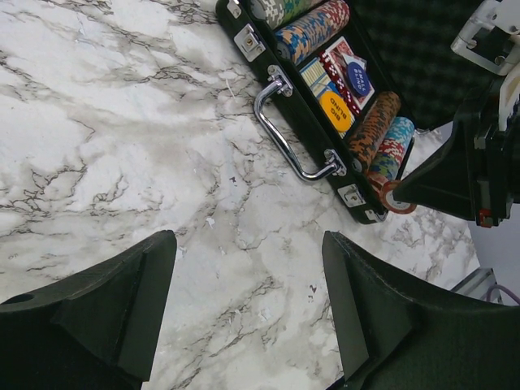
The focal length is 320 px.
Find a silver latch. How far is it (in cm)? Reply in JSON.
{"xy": [249, 45], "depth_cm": 30.6}
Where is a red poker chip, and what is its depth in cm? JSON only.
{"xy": [400, 207], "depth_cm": 34.0}
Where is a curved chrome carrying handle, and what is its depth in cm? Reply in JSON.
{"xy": [279, 85], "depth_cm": 31.3}
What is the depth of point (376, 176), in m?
0.374
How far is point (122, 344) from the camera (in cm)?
9.2
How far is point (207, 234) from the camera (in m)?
0.258
